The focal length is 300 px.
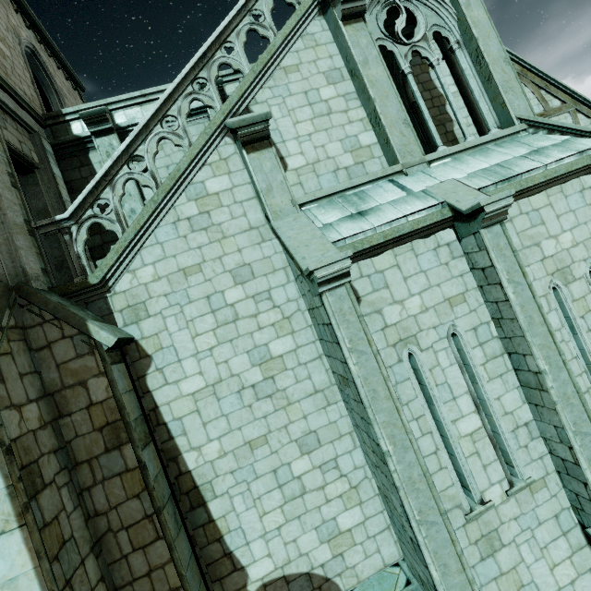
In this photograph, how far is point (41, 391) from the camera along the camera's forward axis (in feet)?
15.1

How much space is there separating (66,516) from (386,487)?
16.1 ft

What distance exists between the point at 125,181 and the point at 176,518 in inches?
253

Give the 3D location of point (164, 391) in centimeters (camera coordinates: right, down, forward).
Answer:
(-250, 183, 565)

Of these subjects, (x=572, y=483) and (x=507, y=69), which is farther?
(x=507, y=69)

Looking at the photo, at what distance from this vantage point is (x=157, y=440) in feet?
18.1

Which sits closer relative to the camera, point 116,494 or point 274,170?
point 116,494

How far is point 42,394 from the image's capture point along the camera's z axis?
463cm

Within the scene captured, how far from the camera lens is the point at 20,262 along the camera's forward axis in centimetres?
497

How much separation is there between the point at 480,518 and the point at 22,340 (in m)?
8.20

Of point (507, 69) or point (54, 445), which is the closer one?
point (54, 445)

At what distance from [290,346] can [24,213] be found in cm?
586

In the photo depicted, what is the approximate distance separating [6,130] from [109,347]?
5800 mm

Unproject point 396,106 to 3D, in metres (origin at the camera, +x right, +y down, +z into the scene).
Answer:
(2.25, -4.20, 6.57)

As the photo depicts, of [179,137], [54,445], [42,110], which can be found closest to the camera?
[54,445]

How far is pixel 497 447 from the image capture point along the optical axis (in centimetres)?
536

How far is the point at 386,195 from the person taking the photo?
595 cm

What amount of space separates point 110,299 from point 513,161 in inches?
342

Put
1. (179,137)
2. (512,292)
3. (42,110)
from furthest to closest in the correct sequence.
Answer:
(42,110) > (179,137) > (512,292)

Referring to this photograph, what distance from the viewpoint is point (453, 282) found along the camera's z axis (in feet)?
18.5

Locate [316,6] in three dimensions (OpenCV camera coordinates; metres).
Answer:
(0.49, -6.85, 6.99)

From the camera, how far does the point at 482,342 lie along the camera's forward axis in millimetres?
5574

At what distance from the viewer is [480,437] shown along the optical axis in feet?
17.6
